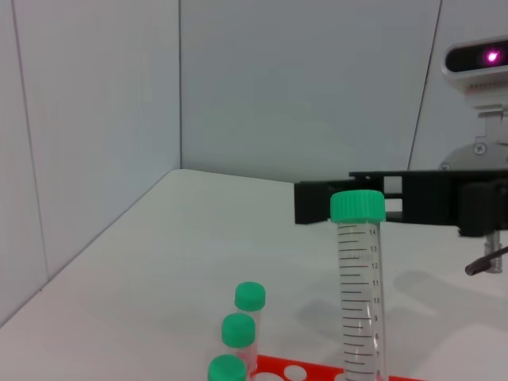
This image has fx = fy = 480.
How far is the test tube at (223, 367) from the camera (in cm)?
26.7
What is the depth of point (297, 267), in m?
0.574
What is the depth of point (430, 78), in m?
0.708
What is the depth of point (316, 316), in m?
0.494
